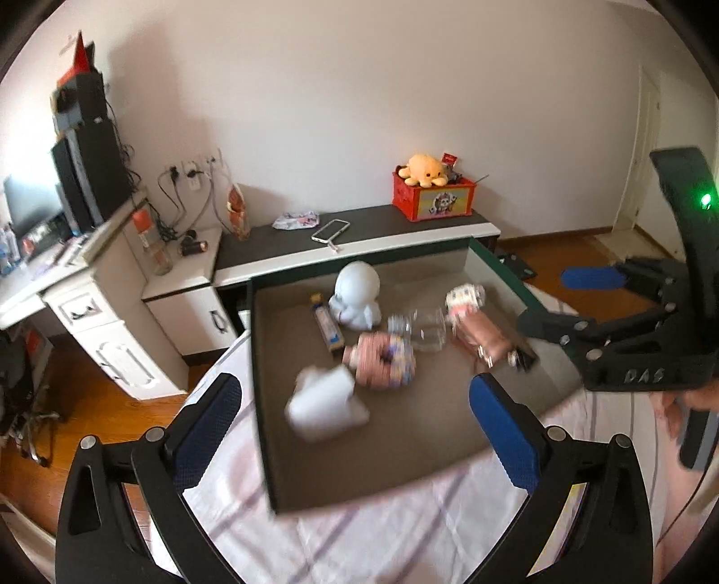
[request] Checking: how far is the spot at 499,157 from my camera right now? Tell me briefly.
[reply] 1227 mm from the camera.
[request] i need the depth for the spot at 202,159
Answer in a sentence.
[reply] I'd estimate 894 mm.
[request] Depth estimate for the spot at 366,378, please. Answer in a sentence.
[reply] That's 226 mm.
